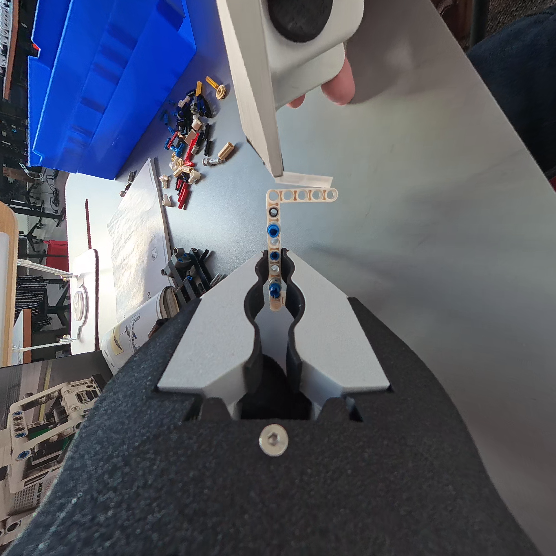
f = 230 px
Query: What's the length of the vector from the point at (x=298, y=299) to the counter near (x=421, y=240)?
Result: The direct distance between the point at (x=298, y=299) and the counter near (x=421, y=240) works out to 8.0 cm.
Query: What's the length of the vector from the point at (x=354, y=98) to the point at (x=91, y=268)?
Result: The direct distance between the point at (x=354, y=98) and the point at (x=91, y=268) works out to 53.2 cm.
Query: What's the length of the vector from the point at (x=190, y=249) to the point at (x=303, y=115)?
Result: The direct distance between the point at (x=190, y=249) and the point at (x=303, y=115) works out to 17.2 cm.
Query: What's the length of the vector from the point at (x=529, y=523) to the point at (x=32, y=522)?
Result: The direct distance between the point at (x=529, y=523) and the point at (x=32, y=522) works out to 17.2 cm.
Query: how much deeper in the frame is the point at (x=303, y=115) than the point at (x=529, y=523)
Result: Taking the point at (x=529, y=523) as the reference, the point at (x=303, y=115) is farther away by 7.7 cm.
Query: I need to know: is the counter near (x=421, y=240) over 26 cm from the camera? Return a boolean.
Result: false
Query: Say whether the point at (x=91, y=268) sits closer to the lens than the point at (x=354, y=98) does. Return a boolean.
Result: false
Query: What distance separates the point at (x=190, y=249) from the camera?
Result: The distance between the lens and the point at (x=190, y=249) is 26.2 cm.
